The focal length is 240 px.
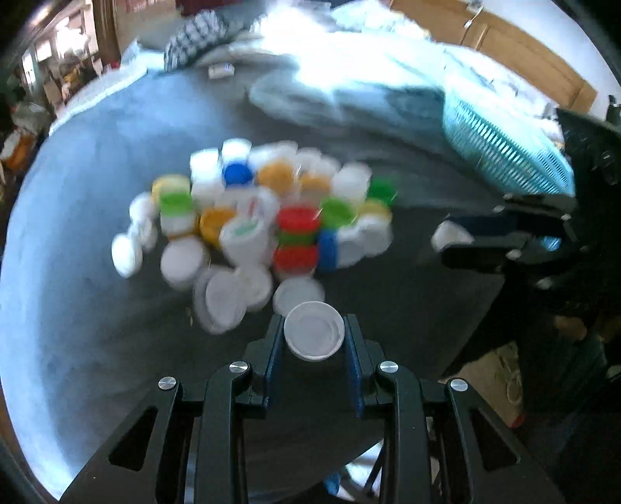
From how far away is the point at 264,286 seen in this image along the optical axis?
0.459 feet

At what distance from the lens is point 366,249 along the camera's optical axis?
0.503 feet

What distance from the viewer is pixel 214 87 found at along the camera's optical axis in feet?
1.122

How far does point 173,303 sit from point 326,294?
105 mm

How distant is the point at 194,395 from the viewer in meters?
0.067

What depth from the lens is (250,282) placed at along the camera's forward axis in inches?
5.47

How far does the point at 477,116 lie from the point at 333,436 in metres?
0.397

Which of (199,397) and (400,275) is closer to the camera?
(199,397)

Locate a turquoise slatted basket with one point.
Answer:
(505,155)

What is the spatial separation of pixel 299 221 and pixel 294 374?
0.094 meters

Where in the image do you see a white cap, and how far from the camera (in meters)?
(313, 335), 0.112 meters

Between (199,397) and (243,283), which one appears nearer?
(199,397)

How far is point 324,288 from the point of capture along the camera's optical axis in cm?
15.7

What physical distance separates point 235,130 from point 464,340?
33.0 centimetres

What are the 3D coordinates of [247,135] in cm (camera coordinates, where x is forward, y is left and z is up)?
(25.2, 7.7, 15.4)

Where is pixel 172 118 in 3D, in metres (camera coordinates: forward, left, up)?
(0.276, 0.217, 0.225)

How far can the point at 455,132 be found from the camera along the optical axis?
11.93 inches

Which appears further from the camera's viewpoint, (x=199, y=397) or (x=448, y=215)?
(x=448, y=215)

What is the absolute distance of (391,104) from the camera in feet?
1.204
